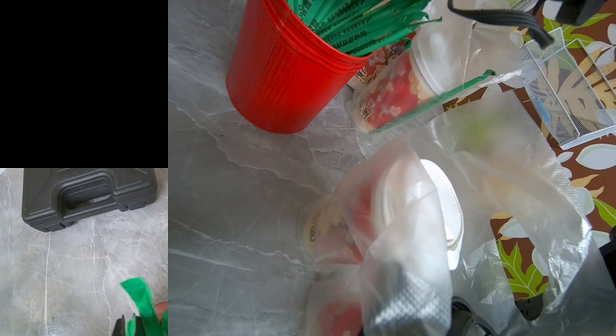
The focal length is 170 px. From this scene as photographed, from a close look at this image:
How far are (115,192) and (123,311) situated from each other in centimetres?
17.2

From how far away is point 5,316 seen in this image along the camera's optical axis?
1.164 feet

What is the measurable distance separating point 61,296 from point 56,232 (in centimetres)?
11.6

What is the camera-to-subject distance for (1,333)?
0.351m

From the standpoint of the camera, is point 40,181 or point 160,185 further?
point 40,181

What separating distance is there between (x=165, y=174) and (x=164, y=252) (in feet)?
0.466

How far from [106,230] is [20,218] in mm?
201

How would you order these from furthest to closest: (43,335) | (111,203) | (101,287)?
1. (43,335)
2. (101,287)
3. (111,203)

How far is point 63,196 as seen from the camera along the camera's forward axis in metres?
0.293

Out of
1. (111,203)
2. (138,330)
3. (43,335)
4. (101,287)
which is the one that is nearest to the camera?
(138,330)

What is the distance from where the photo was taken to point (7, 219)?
0.411 meters

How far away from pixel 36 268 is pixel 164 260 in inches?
9.33

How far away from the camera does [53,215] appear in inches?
11.43

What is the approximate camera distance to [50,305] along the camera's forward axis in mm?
321

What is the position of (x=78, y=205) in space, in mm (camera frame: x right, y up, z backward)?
(-8, 79, -304)

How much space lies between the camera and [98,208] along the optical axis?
0.275 m

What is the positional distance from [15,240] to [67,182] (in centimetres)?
17.3

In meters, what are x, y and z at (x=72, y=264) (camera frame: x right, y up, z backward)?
(-0.016, -0.019, -0.320)

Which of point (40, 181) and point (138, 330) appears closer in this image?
point (138, 330)

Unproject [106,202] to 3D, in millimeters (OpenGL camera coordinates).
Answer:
(38, 78, -269)

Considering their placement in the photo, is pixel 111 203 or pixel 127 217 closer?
pixel 111 203

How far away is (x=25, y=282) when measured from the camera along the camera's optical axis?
0.354 metres

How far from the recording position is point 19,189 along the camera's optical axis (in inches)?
16.49
